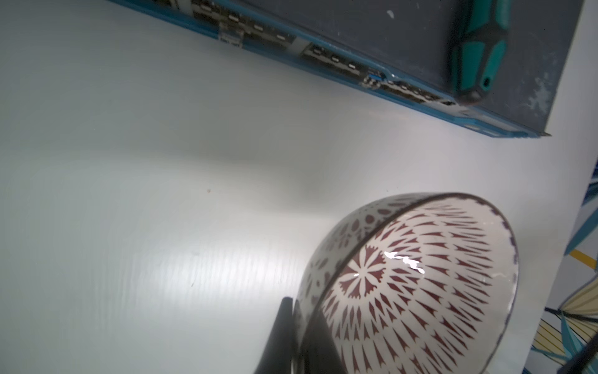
**Question:** Less than 100 mm between the lens and the spot at (187, 303)? (Y/N)
**Answer:** N

**Question:** Less than 110 mm between the lens and the spot at (220, 261)? (Y/N)
**Answer:** N

**Question:** Less than 300 mm between the lens and the spot at (281, 201)? (Y/N)
**Answer:** Y

**Question:** Less than 230 mm between the lens and the spot at (265, 230)? (Y/N)
**Answer:** Y

